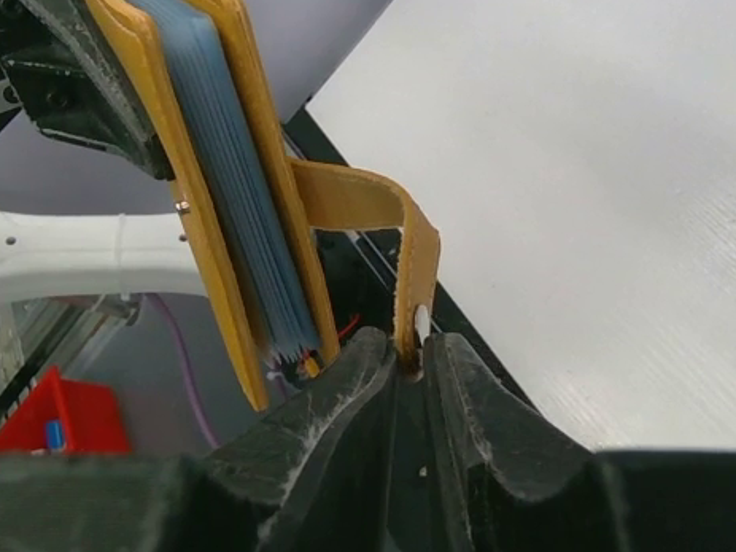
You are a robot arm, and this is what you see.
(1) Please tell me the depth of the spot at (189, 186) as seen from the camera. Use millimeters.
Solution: 145 mm
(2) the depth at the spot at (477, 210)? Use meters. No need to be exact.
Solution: 0.60 m
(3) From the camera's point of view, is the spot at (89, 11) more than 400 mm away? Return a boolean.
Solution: false
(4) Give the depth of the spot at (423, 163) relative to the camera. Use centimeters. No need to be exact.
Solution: 65 cm
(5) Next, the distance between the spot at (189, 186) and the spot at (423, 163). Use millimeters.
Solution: 524 mm
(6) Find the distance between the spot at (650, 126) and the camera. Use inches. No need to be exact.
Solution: 20 in
